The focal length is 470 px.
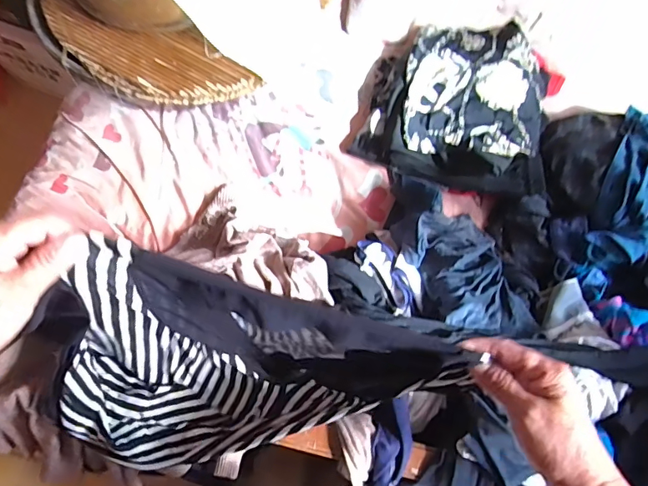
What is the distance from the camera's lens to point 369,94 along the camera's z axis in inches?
36.82

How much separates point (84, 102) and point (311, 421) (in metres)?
0.791

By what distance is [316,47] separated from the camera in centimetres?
94.9

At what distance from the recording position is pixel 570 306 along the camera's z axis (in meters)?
0.724

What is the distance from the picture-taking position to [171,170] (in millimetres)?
879

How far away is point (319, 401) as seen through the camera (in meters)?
0.489

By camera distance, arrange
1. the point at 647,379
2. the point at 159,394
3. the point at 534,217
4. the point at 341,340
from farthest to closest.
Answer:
the point at 534,217 → the point at 647,379 → the point at 159,394 → the point at 341,340

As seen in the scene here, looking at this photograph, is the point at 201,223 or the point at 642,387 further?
the point at 201,223

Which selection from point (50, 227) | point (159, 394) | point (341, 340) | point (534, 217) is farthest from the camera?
point (534, 217)

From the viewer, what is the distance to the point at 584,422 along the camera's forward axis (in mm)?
345

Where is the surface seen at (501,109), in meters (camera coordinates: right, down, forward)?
(0.313, -0.235, 0.828)

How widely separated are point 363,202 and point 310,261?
0.666ft

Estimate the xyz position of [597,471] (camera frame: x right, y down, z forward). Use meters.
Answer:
(0.190, 0.159, 0.326)

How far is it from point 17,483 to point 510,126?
4.736 ft

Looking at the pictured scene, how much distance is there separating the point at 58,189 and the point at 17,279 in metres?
0.651

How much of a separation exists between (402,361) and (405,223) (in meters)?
0.376

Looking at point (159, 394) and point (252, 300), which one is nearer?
point (252, 300)

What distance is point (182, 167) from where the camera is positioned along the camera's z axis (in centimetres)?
88.1

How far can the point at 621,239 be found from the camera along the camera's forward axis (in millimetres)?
760

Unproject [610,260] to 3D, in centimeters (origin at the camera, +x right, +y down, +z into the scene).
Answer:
(47.0, 2.8, 76.9)

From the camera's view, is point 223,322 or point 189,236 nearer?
point 223,322

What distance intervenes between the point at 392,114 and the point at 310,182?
0.643 feet

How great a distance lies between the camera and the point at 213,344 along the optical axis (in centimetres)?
48.3
